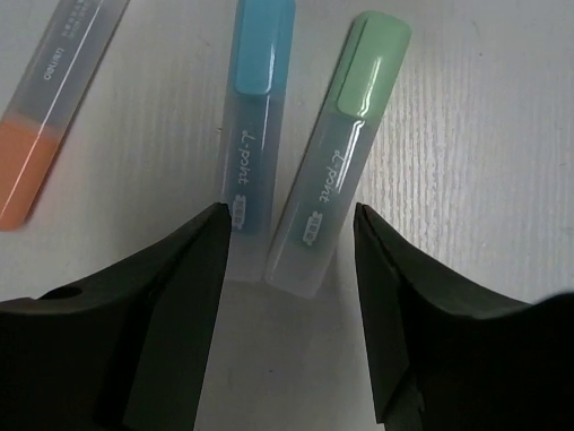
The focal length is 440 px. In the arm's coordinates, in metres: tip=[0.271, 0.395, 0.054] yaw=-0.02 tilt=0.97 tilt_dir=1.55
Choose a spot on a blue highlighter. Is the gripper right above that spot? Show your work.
Blue highlighter: at (251, 109)
Where the gripper would land: (293, 213)
Offset right in the picture: about -0.017 m
Offset up in the picture: about 0.041 m
Picture right, in the arm's axes = (cos(yaw), sin(yaw)) = (cos(-0.02), sin(-0.02)) = (1.000, -0.020)
Picture up, in the arm's axes = (-sin(yaw), cos(yaw)) = (0.020, 1.000)
Move = offset right * picture right + offset up * picture up = -0.017 * (1.000, -0.020) + 0.041 * (0.020, 1.000) = (-0.016, 0.041) m
New position = tip + move = (0.271, 0.395) + (-0.016, 0.041) = (0.255, 0.436) m
Distance to move = sqrt((-0.016)^2 + 0.041^2) = 0.044 m
Lined up (within 0.02 m)? 0.044 >= 0.02, so no
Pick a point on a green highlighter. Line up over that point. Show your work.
Green highlighter: at (338, 154)
Where the gripper would land: (293, 213)
Offset right in the picture: about 0.018 m
Offset up in the picture: about 0.024 m
Picture right, in the arm's axes = (cos(yaw), sin(yaw)) = (cos(-0.02), sin(-0.02)) = (1.000, -0.020)
Picture up, in the arm's axes = (-sin(yaw), cos(yaw)) = (0.020, 1.000)
Move = offset right * picture right + offset up * picture up = 0.018 * (1.000, -0.020) + 0.024 * (0.020, 1.000) = (0.018, 0.024) m
New position = tip + move = (0.271, 0.395) + (0.018, 0.024) = (0.289, 0.419) m
Distance to move = sqrt(0.018^2 + 0.024^2) = 0.030 m
Lined up before moving (within 0.02 m)? 0.030 >= 0.02, so no
